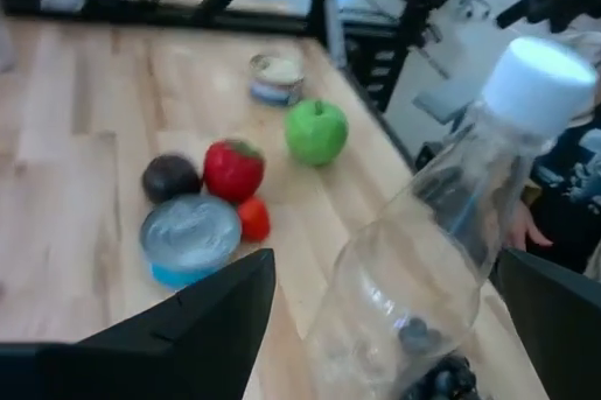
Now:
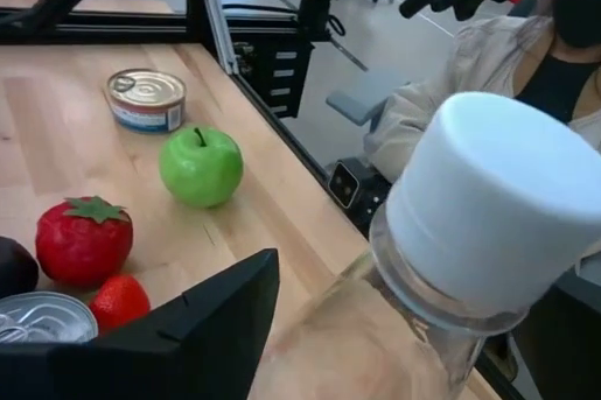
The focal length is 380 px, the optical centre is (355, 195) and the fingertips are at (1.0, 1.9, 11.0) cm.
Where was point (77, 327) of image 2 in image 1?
[227, 224]
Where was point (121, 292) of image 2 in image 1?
[255, 209]
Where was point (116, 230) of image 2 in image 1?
[256, 164]
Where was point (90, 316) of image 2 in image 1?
[236, 219]
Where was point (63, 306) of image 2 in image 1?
[220, 207]
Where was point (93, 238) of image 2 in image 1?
[241, 167]
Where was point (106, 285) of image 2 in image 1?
[245, 203]
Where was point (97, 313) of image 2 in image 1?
[241, 218]
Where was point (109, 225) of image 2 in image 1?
[251, 160]
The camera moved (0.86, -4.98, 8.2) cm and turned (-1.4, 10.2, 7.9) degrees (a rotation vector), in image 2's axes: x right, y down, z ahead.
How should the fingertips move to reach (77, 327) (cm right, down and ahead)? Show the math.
Match in image 1: (227, 224)
Lens distortion: small
With the camera's turn undone = (227, 224) rotated by (1.4, -10.2, -7.9) degrees = (152, 240)
Parallax in y = 240 − 327 = -87 px
Pixels from centre = 240 − 195 = 45 px
Depth = (focal length × move down − pixels from centre × move ahead) ÷ parallax = (380 × (-4.98) − 45 × 8.2) ÷ (-87) = (-1892.4 − 369) ÷ (-87) = -2261.4 ÷ (-87) = 26.0 cm
Right of the camera ≈ -19.3 cm
Down from the camera ≈ 9.1 cm
From the fingertips = (right, down, depth) − fingertips = (-19.3, 9.1, 26.0) − (1.0, 1.9, 11.0) = (-20.3, 7.2, 15.0) cm
Between the fingers? no
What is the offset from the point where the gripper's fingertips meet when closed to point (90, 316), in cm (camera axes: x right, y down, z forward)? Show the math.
Match in image 1: (236, 219)
Lens distortion: small
With the camera's turn undone = (236, 219) rotated by (1.4, -10.2, -7.9) degrees = (161, 233)
Parallax in y = 233 − 316 = -83 px
Pixels from centre = 233 − 195 = 38 px
Depth = (focal length × move down − pixels from centre × move ahead) ÷ parallax = (380 × (-4.98) − 38 × 8.2) ÷ (-83) = (-1892.4 − 311.6) ÷ (-83) = -2204 ÷ (-83) = 26.6 cm
Right of the camera ≈ -18.9 cm
Down from the camera ≈ 8.6 cm
From the fingertips = (right, down, depth) − fingertips = (-18.9, 8.6, 26.6) − (1.0, 1.9, 11.0) = (-19.9, 6.7, 15.6) cm
Between the fingers? no
